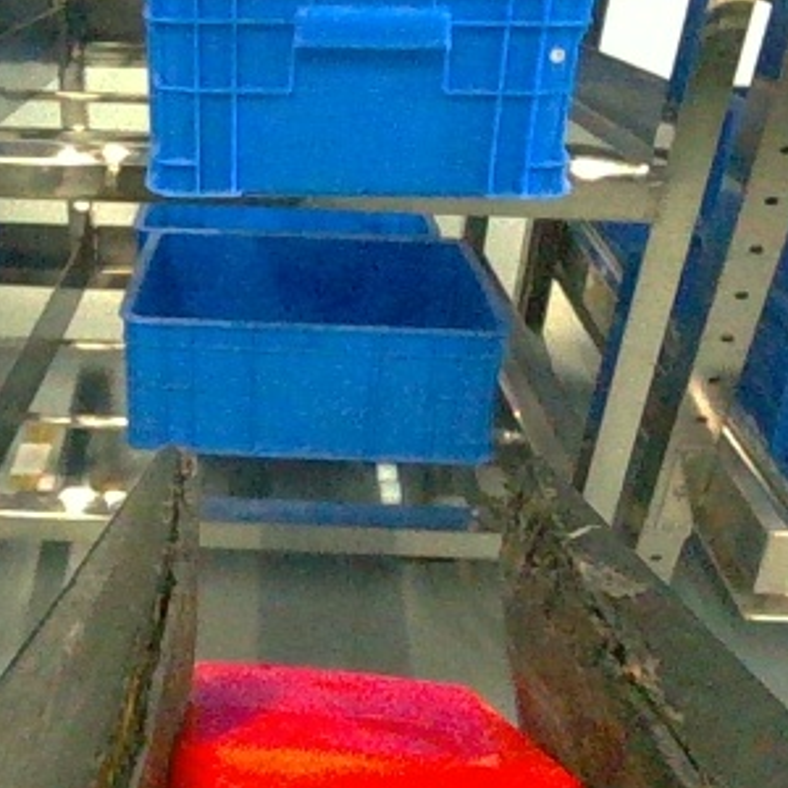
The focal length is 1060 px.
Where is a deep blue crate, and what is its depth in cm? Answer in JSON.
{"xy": [274, 345], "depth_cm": 113.0}
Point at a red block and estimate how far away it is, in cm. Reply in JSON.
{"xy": [306, 770], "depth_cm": 7.5}
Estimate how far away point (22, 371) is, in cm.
138.1
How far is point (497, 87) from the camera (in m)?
0.747
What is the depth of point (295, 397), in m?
1.157
